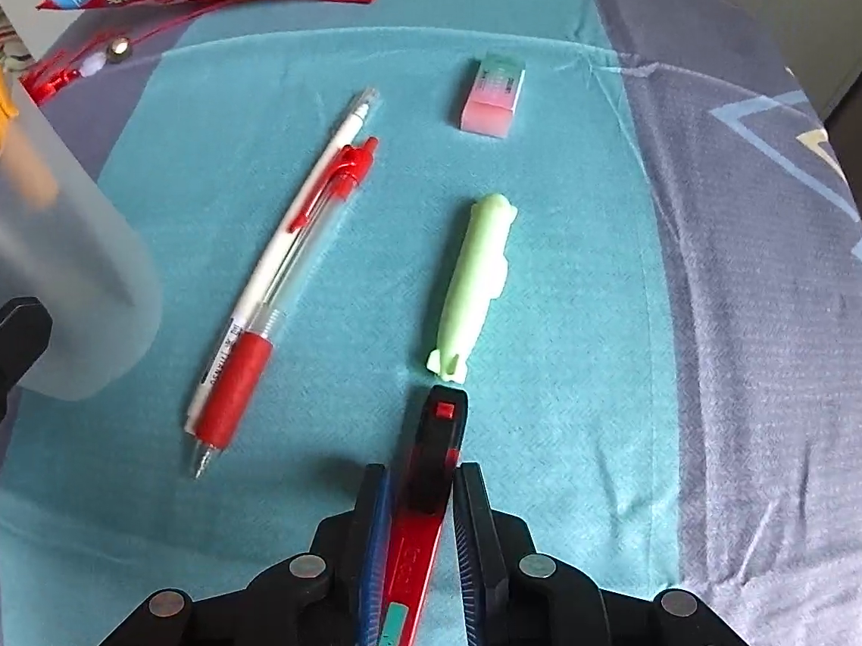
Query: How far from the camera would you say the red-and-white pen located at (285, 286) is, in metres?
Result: 0.148 m
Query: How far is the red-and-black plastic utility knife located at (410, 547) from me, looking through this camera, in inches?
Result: 4.7 in
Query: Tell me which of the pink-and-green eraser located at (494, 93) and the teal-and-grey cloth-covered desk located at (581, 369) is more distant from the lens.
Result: the pink-and-green eraser
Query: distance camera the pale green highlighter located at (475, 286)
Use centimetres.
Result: 13.9 cm
